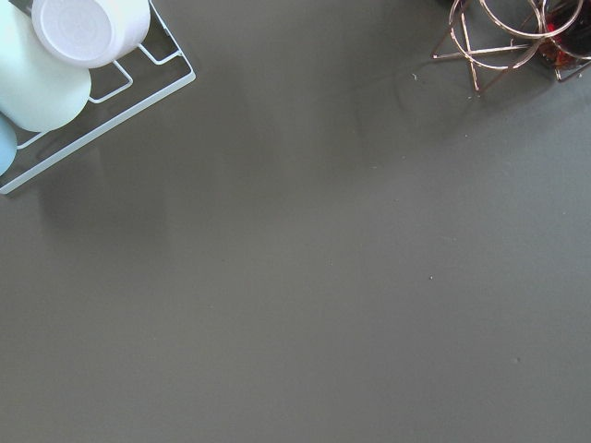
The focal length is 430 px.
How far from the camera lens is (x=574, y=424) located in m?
0.415

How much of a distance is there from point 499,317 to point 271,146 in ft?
0.927

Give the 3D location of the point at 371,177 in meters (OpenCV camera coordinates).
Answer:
(0.077, -0.047, 0.434)

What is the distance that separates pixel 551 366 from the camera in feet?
1.375

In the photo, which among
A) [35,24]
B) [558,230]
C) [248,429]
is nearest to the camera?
[35,24]

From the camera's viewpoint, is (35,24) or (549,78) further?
(549,78)

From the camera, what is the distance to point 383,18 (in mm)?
452

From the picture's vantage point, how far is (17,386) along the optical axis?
0.406 metres

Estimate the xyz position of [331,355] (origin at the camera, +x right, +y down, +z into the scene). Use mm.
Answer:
(35, 127, 414)

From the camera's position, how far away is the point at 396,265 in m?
0.425

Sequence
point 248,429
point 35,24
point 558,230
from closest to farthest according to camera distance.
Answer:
point 35,24 → point 248,429 → point 558,230

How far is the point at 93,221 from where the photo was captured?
1.388 ft

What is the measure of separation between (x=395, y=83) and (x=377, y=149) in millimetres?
73

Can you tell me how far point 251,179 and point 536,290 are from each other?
304 millimetres

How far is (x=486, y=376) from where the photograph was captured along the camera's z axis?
41.5 centimetres

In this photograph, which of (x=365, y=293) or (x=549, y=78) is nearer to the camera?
(x=365, y=293)

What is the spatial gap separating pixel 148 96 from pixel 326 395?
0.344 m

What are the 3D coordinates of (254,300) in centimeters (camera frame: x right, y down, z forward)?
(-4.1, 7.5, 41.9)

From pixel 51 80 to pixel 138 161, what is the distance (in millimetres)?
120

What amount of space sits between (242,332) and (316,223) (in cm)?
12.8

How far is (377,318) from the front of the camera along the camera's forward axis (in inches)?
16.46

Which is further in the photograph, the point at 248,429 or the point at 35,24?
the point at 248,429

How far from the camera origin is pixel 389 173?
435 millimetres
